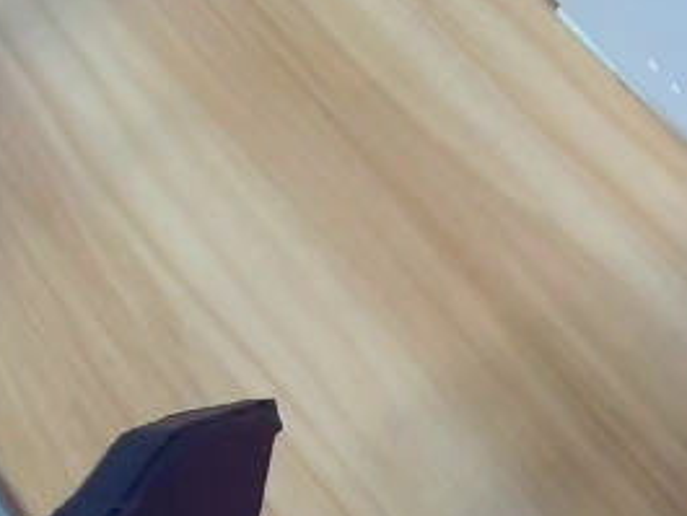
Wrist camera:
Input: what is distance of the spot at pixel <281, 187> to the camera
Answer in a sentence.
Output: From the lens, the spot at pixel <281, 187> is about 31.7 cm away.
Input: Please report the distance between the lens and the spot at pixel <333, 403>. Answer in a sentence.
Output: The spot at pixel <333, 403> lies at roughly 27.3 cm from the camera.
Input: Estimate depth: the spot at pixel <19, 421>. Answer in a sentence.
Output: The spot at pixel <19, 421> has a depth from the camera of 30.5 cm.
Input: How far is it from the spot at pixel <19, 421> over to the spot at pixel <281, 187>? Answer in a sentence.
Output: The distance from the spot at pixel <19, 421> to the spot at pixel <281, 187> is 12.5 cm.
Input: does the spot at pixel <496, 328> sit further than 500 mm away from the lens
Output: no
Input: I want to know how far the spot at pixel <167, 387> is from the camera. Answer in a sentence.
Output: The spot at pixel <167, 387> sits 29.3 cm from the camera.
